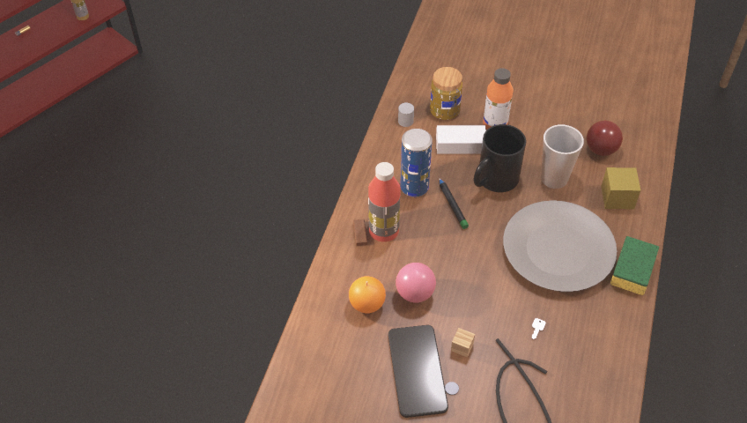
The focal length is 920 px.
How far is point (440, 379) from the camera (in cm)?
144.4
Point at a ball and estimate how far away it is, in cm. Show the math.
Pixel: (604, 137)
Opposite edges: (587, 138), (622, 138)
Span in the image = 622 − 587 = 35 px
Physical span ≈ 6.4 cm
Distance from the camera = focal length × physical span ÷ span in the image = 920 × 6.4 ÷ 35 = 168.2 cm
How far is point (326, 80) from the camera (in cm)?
321.9
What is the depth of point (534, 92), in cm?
185.3
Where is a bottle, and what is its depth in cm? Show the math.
Pixel: (384, 204)
Opposite edges: (368, 201), (399, 201)
Span in the image = 399 − 368 = 31 px
Physical span ≈ 5.2 cm
Distance from the camera = focal length × physical span ÷ span in the image = 920 × 5.2 ÷ 31 = 154.3 cm
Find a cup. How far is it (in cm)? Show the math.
Pixel: (557, 161)
Opposite edges: (558, 187), (565, 125)
Span in the image = √((565 − 558)² + (187 − 125)²) = 62 px
Physical span ≈ 11.5 cm
Distance from the camera = focal length × physical span ÷ span in the image = 920 × 11.5 ÷ 62 = 170.6 cm
